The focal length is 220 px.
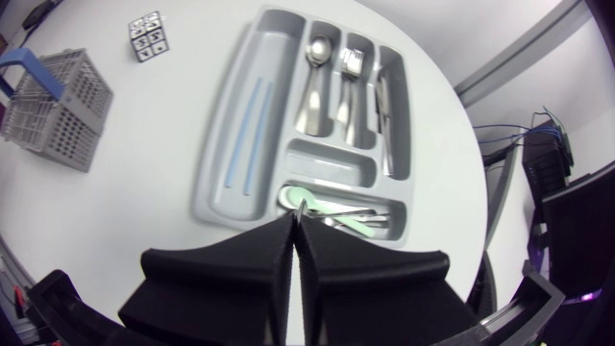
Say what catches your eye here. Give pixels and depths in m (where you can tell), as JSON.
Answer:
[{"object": "cutlery", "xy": [351, 221], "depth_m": 0.283}, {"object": "tray", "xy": [223, 144], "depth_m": 0.273}, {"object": "thin utensil", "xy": [303, 206]}]

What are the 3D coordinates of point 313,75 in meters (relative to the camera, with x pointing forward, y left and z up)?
(0.346, -0.025, 0.145)

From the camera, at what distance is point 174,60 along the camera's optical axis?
0.992ft

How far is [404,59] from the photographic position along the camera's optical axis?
352mm

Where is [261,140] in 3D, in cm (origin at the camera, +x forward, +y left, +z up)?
(29.8, 5.1, 2.9)

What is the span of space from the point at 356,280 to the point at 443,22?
778 mm

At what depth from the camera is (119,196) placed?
0.229 m

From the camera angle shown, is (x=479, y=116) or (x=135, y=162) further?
(x=479, y=116)

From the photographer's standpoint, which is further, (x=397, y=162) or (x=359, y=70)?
(x=359, y=70)

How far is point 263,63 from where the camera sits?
0.336 meters

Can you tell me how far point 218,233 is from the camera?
0.254 metres

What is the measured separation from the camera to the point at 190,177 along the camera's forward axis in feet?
0.865

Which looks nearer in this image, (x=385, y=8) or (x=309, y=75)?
(x=309, y=75)

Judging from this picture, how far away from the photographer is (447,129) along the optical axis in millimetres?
411

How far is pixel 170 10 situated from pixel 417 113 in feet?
1.899

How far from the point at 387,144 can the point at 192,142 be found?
0.990 ft

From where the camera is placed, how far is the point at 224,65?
1.051ft

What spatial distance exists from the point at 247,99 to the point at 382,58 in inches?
10.79
